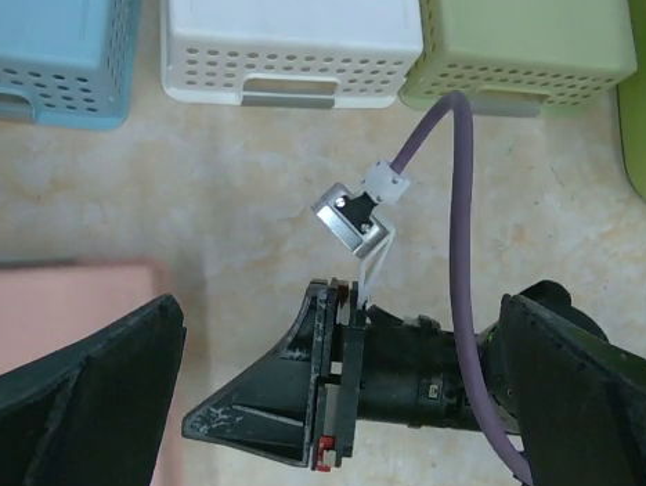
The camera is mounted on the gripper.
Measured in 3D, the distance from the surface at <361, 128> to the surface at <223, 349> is 0.23 metres.
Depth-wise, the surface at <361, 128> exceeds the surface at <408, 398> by 0.19 metres.
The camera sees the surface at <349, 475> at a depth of 0.44 metres.
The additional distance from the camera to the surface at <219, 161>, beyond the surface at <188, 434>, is 0.13 metres.
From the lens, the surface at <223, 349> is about 0.43 metres away.
